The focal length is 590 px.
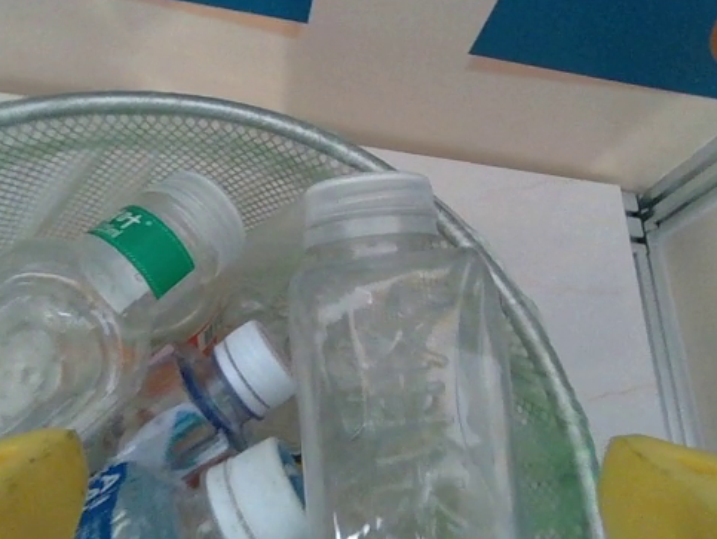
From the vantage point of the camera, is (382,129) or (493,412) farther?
(382,129)

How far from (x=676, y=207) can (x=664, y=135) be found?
92 millimetres

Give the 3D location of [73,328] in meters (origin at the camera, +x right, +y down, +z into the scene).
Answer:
(-0.081, 0.017, 0.163)

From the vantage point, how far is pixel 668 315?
580 millimetres

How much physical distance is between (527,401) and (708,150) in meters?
0.469

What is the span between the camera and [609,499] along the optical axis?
3.51 inches

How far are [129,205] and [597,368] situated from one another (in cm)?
43.3

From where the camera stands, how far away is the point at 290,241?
9.08 inches

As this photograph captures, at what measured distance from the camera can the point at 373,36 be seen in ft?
1.404

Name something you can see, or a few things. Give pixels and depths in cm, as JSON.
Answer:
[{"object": "binned bottles", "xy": [404, 400], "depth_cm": 13.9}]

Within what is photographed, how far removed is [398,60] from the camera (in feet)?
1.477

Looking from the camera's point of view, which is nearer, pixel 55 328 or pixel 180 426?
pixel 55 328

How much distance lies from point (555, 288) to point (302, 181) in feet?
1.247

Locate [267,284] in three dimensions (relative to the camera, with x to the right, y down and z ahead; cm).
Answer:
(-3.9, 0.6, 24.8)

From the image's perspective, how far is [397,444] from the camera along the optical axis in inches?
5.49

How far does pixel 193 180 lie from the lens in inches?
7.84

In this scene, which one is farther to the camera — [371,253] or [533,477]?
[533,477]

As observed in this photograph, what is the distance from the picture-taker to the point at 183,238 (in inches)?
7.56
